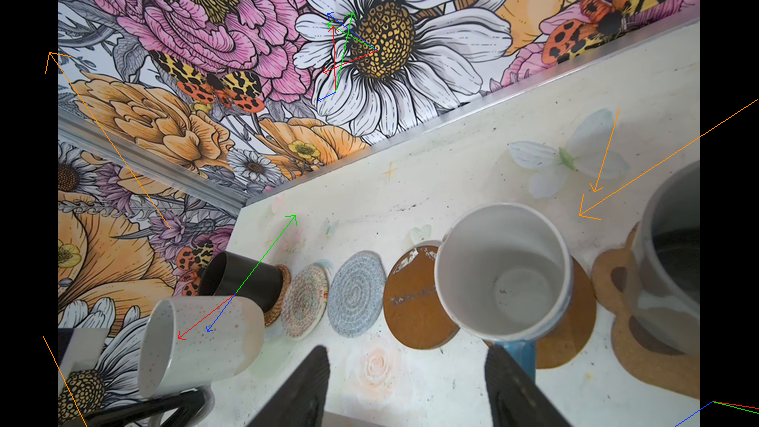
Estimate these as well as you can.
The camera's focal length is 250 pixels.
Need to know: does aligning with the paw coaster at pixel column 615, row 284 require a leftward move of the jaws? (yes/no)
no
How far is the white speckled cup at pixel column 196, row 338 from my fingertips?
My estimate: 27.0 cm.
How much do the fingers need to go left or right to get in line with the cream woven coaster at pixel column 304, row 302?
That's 15.7 cm left.
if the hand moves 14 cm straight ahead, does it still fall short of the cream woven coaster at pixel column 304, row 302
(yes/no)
yes
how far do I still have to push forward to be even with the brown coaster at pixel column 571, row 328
That'd be 8.4 cm.
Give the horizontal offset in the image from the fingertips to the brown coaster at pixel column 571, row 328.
Something like 13.9 cm right.
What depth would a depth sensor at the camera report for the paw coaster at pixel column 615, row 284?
Around 20.7 cm.
